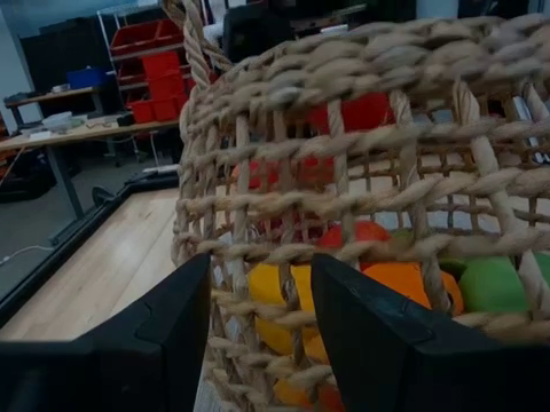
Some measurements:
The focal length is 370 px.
[request] By how much should the gripper move forward to bring its tips level with the green pear located at 489,284?
Options: 118 millimeters | 54 millimeters | 80 millimeters | 37 millimeters
[reply] 118 millimeters
[request] By how much, and which way, is the green pear located at 489,284 off to the side of the gripper?
Options: 160 millimeters to the right | 160 millimeters to the left
[reply] 160 millimeters to the right
[request] To aim the TCP right at the green pear located at 489,284, is that up or down in the image?
Options: up | down
[reply] down
